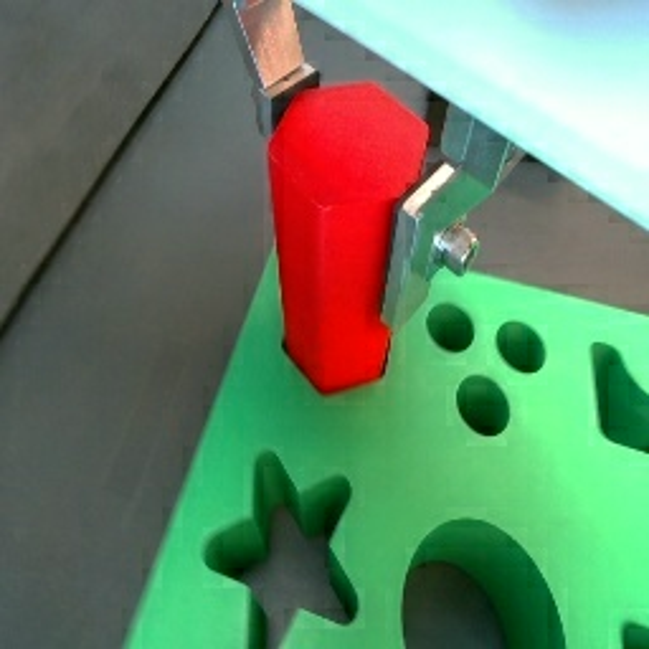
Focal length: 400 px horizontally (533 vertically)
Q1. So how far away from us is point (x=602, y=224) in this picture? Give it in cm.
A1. The depth is 28 cm.

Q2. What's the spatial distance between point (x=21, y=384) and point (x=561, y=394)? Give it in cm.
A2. 28 cm or so.

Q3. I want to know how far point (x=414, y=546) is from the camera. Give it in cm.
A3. That's 14 cm.

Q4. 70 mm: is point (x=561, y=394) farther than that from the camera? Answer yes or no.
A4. yes

